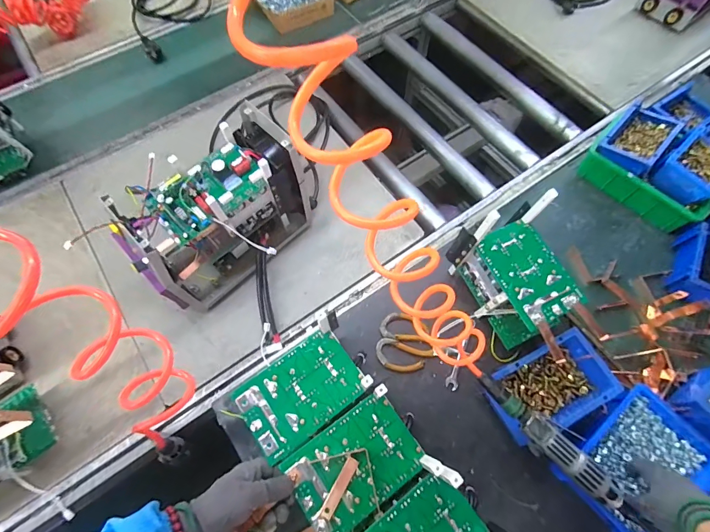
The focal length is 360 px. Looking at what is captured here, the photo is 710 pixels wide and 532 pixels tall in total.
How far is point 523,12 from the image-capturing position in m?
1.034

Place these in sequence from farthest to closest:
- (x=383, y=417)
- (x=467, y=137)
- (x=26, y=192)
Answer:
(x=467, y=137) → (x=26, y=192) → (x=383, y=417)

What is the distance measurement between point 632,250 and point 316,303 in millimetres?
630

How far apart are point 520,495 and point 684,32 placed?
4.151ft

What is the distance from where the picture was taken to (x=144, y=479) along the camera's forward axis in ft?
2.139

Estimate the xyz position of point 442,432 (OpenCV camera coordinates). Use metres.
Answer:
(0.149, 0.282, 0.604)

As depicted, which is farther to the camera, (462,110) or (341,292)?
(462,110)

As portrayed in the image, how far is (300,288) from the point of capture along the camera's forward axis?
711 millimetres

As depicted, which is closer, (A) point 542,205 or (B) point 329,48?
(B) point 329,48

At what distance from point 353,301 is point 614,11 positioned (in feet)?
3.779

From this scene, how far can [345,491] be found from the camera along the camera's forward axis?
454 millimetres

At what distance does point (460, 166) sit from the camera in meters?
0.850

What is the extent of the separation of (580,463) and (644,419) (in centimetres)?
17.5

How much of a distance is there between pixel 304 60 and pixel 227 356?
0.573 metres

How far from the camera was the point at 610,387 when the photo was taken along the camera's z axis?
54.9 cm

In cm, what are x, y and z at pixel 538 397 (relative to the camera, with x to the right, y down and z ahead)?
(30.6, 21.9, 59.2)

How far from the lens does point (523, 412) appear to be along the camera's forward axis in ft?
1.678

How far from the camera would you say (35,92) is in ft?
2.993

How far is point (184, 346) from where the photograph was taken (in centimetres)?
66.7

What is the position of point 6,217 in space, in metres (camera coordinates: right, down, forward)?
(-0.776, -0.107, 0.792)

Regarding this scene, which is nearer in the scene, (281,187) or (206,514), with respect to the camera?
(206,514)

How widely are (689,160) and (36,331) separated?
4.232 feet

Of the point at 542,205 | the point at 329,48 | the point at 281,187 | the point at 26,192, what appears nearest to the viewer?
the point at 329,48
